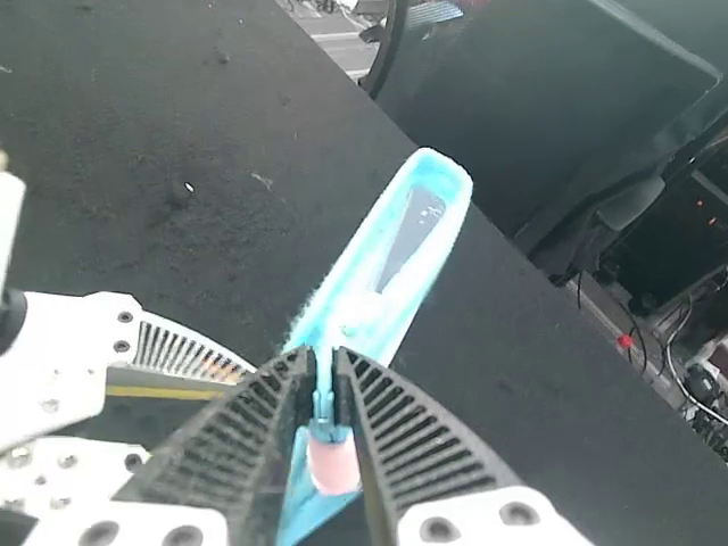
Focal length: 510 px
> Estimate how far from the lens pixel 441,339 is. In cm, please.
41 cm
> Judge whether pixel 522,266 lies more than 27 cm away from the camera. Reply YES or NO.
YES
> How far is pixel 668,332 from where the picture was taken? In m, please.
1.59 m
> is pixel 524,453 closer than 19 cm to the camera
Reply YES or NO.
NO
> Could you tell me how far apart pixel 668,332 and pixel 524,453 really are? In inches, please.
57 in
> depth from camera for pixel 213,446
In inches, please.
4 in
